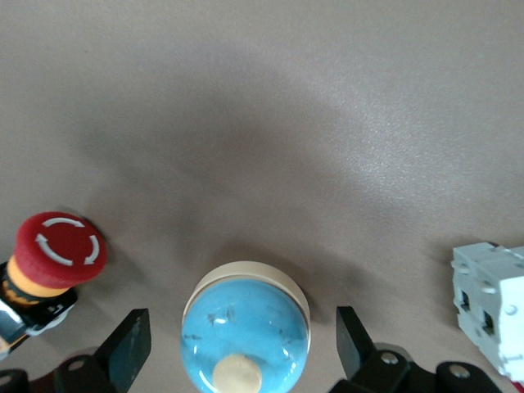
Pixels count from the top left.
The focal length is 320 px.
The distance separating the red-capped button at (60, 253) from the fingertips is 9 cm.
